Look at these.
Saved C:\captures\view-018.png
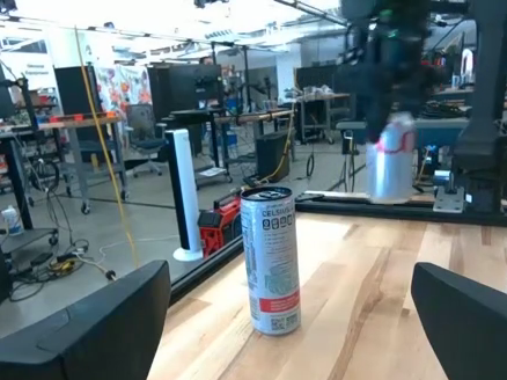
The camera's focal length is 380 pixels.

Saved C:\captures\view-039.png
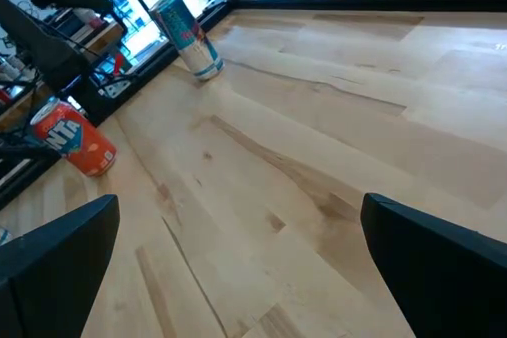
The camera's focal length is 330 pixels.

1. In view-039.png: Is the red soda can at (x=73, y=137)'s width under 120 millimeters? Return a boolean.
True
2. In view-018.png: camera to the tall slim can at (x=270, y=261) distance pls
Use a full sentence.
Relative to the camera, the tall slim can at (x=270, y=261) sits at a depth of 389 millimeters.
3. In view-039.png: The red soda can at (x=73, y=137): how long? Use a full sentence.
Along its longest axis, the red soda can at (x=73, y=137) measures 129 millimeters.
